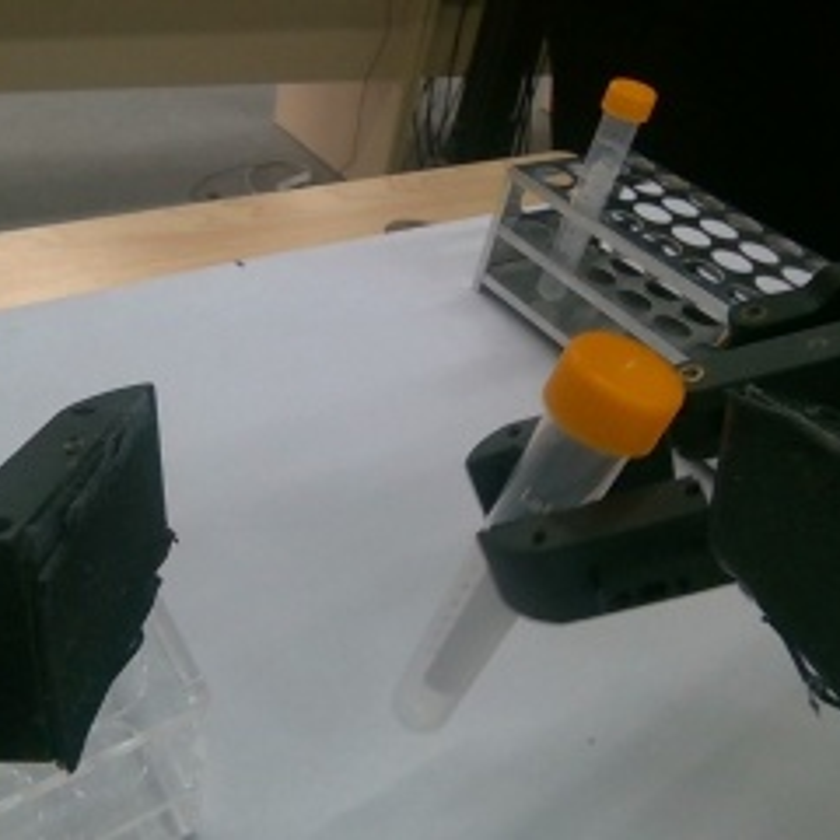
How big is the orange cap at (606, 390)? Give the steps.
Actual span ≈ 2.0 cm
Edge pixels: (556, 365), (669, 422)
Span in pixels = sqrt((669 - 556)^2 + (422 - 365)^2) = 127 px
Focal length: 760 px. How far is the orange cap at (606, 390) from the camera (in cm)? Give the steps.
Distance = focal length * actual span / span in pixels = 760 * 2.0 / 127 = 12.0 cm
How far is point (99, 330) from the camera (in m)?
0.34
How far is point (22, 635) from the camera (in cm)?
7.3
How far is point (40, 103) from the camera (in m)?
2.18
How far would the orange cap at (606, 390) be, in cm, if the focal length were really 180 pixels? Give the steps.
Distance = focal length * actual span / span in pixels = 180 * 2.0 / 127 = 2.8 cm
